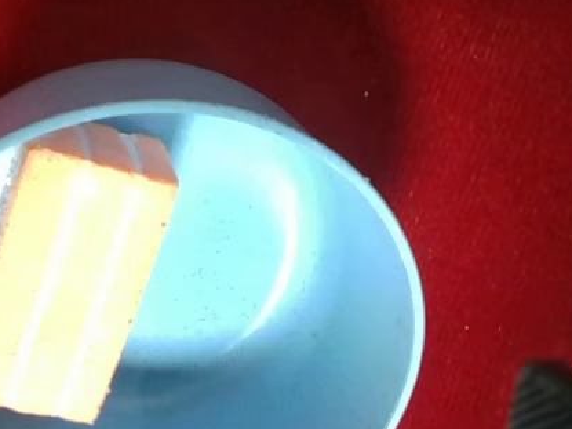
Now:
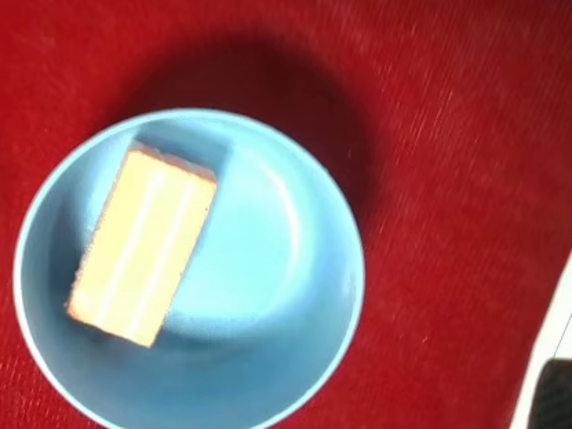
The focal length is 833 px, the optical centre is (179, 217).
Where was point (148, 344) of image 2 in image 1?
[89, 420]
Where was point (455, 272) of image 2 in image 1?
[509, 239]
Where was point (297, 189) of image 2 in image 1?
[295, 161]
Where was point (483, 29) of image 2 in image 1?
out of view
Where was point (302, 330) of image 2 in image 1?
[312, 364]
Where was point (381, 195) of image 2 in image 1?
[412, 146]
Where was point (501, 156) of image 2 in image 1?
out of view
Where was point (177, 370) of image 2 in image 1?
[133, 426]
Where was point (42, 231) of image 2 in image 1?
out of view
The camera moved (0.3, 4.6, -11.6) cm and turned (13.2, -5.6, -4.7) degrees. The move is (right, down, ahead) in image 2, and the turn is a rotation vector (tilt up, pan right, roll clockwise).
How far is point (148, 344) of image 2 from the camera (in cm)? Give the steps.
In image 1: (89, 420)
Lens distortion: small
Corrected for the turn = (89, 420) rotated by (-13.2, 5.6, 4.7) degrees = (141, 631)
Parallax in y = 631 − 344 = 287 px
Pixels from centre = 631 − 217 = 414 px
Depth = (focal length × move down − pixels from centre × move ahead) ÷ parallax = (833 × 4.6 − 414 × (-11.6)) ÷ 287 = (3831.8 − (-4802.4)) ÷ 287 = 8634.2 ÷ 287 = 30.1 cm
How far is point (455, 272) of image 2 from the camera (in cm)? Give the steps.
In image 1: (509, 239)
Lens distortion: small
Corrected for the turn = (509, 239) rotated by (-13.2, 5.6, 4.7) degrees = (611, 475)
Parallax in y = 475 − 272 = 203 px
Pixels from centre = 475 − 217 = 258 px
Depth = (focal length × move down − pixels from centre × move ahead) ÷ parallax = (833 × 4.6 − 258 × (-11.6)) ÷ 203 = (3831.8 − (-2992.8)) ÷ 203 = 6824.6 ÷ 203 = 33.6 cm
